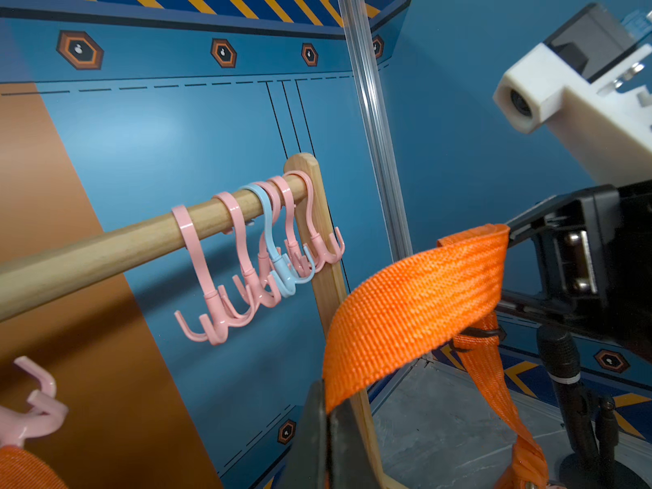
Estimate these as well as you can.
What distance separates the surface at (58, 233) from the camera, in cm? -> 34
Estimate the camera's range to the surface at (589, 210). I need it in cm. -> 12
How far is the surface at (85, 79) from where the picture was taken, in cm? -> 35
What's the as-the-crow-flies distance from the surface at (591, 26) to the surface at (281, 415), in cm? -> 65
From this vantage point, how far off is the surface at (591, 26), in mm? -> 126
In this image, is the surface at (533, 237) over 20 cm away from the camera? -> No
